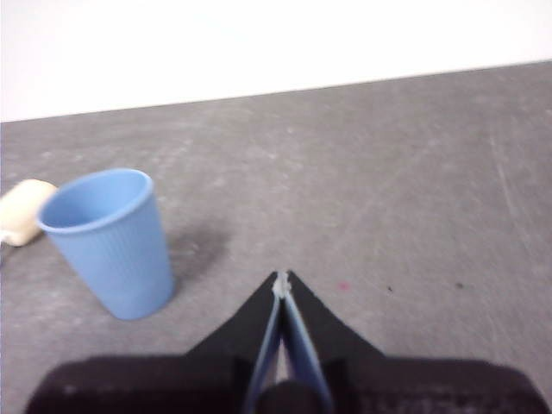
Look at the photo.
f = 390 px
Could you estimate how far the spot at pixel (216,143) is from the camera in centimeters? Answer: 58.7 cm.
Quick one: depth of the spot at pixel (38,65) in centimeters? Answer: 75.9 cm.
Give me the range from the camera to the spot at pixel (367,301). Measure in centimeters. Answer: 30.1 cm.
